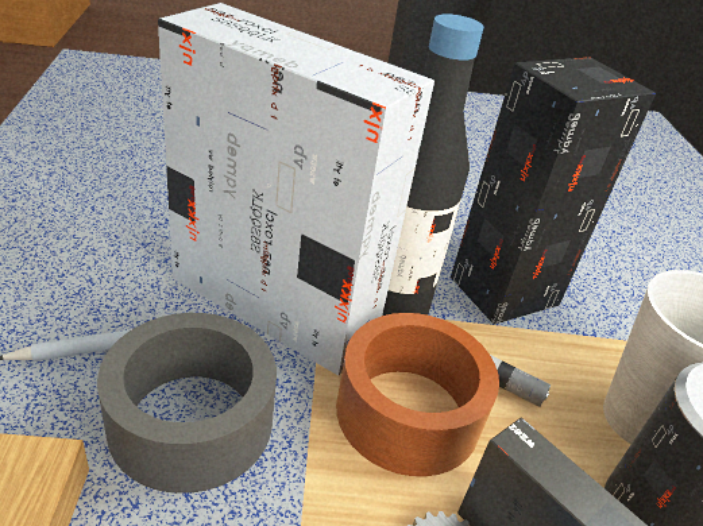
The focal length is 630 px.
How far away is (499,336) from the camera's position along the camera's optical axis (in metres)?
0.514

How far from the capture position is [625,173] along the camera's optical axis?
77.9 cm

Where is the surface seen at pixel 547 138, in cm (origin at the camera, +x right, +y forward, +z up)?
(13.3, 43.3, 8.5)

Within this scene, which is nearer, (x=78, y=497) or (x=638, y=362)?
(x=78, y=497)

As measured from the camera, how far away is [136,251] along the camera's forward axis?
538 mm

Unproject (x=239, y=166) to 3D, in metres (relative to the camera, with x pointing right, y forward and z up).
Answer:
(-0.072, 0.411, 0.062)

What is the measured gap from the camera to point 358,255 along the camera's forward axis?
39.0cm

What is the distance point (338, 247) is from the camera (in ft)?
1.301

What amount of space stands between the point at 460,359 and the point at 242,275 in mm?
168

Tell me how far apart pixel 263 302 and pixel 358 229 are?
11.9 centimetres

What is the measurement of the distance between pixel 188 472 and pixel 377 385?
15.2 cm

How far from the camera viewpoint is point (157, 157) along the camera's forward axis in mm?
664

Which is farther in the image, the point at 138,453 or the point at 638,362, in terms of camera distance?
the point at 638,362

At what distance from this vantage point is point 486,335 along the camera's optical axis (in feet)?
1.685

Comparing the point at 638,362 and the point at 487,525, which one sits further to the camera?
the point at 638,362

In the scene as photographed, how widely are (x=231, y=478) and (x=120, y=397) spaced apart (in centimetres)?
8.2

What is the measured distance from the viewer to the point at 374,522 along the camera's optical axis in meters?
0.371
